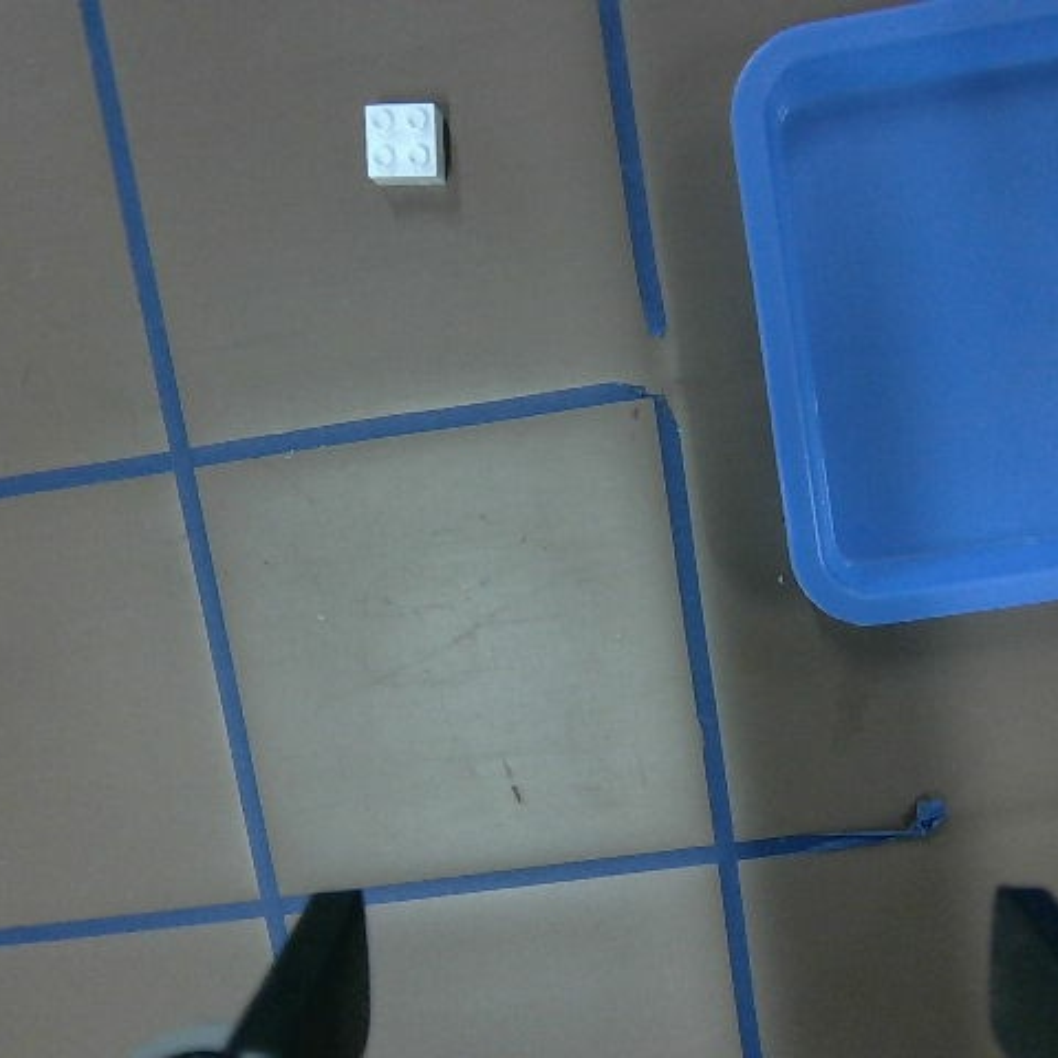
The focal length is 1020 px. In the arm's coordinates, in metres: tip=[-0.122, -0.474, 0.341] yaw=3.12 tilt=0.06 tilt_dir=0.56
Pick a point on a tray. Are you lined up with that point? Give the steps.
Tray: pixel (1023, 210)
Where the gripper would land: (668, 550)
Gap right in the picture ≈ 0.164 m
Gap up in the picture ≈ 0.160 m
Picture right, in the arm's axes = (cos(yaw), sin(yaw)) = (cos(3.12), sin(3.12)) = (-1.000, 0.022)
Picture up, in the arm's axes = (-sin(yaw), cos(yaw)) = (-0.022, -1.000)
Move = gap right × picture right + gap up × picture up = 0.164 × (-1.000, 0.022) + 0.160 × (-0.022, -1.000) = (-0.168, -0.156) m
Goal = tip + move = (-0.122, -0.474) + (-0.168, -0.156) = (-0.290, -0.630) m
Length of the move = √((-0.168)² + (-0.156)²) = 0.229 m
Lined up (within 0.02 m)? 0.229 ≥ 0.02, so no
